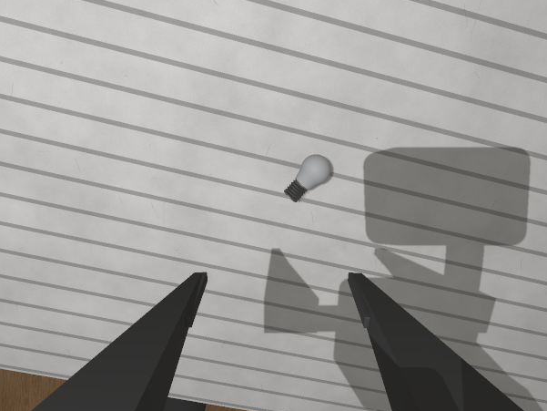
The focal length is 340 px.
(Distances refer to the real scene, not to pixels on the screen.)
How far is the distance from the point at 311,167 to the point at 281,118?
0.045 meters

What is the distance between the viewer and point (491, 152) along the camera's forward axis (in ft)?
0.855

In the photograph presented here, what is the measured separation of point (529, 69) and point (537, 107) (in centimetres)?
2.9

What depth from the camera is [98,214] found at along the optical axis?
27.7cm

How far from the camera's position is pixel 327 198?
0.273 metres

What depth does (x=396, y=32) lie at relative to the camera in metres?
0.233

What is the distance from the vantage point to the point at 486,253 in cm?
28.9

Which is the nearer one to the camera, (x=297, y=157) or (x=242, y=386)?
(x=297, y=157)

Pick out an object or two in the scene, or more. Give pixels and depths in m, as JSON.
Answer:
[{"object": "bulb", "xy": [308, 176], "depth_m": 0.246}]

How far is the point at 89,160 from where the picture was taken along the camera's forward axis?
0.263m

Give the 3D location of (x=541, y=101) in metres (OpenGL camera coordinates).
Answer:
(0.199, 0.077, -0.248)

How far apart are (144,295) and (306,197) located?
171mm

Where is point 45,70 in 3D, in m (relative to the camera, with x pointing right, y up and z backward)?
(-0.162, 0.096, -0.241)

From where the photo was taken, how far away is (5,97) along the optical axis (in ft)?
0.812

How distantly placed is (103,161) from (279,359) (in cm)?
24.0

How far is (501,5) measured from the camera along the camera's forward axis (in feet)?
0.748
